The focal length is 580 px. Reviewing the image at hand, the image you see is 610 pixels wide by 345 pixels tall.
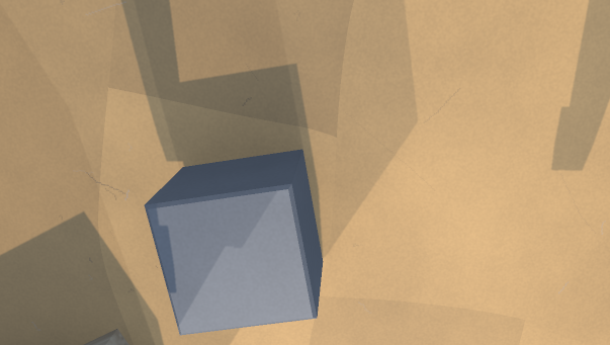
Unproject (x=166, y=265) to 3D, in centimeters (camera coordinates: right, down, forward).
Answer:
(-3.0, 2.0, 12.8)

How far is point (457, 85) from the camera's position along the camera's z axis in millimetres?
144

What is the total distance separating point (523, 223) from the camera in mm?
152

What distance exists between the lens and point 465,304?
160mm

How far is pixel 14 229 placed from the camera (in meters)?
0.164

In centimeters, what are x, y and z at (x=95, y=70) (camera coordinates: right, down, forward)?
(-5.2, -2.5, 15.0)

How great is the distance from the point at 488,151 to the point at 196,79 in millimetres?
76

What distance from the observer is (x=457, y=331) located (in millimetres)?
163

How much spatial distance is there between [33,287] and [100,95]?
61 mm

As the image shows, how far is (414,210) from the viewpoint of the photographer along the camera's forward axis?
15.4 cm

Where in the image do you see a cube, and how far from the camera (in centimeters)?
[239, 243], 12.5 centimeters

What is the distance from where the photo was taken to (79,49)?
149mm

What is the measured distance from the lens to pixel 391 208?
0.506 feet

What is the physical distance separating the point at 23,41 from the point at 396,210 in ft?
0.338
